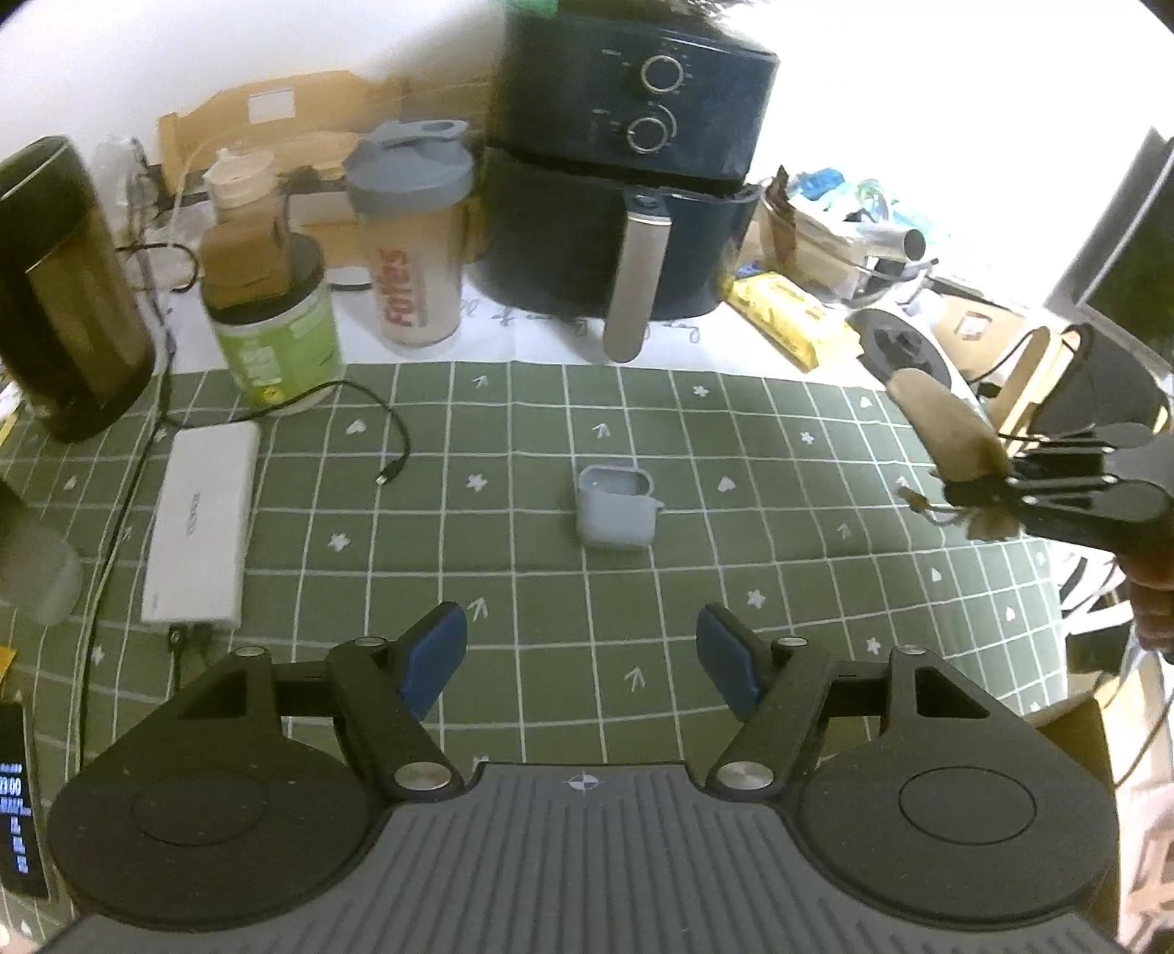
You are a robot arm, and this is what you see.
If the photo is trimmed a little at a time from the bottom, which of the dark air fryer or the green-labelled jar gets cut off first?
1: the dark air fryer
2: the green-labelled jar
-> 2: the green-labelled jar
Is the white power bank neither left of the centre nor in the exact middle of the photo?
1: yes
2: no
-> 2: no
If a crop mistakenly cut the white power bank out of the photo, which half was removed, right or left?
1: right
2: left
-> 2: left
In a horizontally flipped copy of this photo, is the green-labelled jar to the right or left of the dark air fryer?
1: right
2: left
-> 1: right
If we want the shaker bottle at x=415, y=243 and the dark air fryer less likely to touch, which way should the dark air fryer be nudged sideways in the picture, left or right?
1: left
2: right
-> 2: right
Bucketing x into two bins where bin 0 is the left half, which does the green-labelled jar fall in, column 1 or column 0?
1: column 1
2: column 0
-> 2: column 0
